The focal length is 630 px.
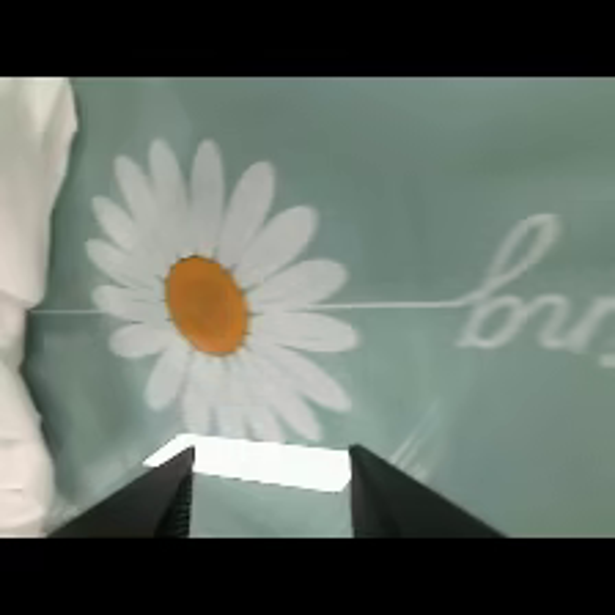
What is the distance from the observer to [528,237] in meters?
0.165

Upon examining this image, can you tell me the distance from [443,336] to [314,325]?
0.044m

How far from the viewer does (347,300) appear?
20.1cm

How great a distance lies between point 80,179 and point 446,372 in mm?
156

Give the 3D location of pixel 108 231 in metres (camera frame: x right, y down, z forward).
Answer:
(-0.063, -0.043, 0.249)

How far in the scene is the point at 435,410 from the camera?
0.200m

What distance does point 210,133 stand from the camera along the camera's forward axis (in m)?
0.206

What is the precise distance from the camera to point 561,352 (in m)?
0.172

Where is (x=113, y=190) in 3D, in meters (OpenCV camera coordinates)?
(-0.058, -0.057, 0.239)

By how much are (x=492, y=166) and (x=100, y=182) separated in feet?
0.480

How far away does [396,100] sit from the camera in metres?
0.169

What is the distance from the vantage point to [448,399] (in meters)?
0.195

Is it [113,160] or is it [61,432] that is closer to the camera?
[113,160]

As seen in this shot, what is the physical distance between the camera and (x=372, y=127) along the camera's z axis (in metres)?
0.176

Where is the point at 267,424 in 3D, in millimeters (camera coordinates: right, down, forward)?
(0, 32, 242)

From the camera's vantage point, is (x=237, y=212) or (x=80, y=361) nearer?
(x=237, y=212)

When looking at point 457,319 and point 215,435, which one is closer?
point 457,319

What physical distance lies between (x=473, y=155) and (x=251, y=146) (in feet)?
0.228

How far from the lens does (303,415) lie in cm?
23.1

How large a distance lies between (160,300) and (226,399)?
0.154 ft
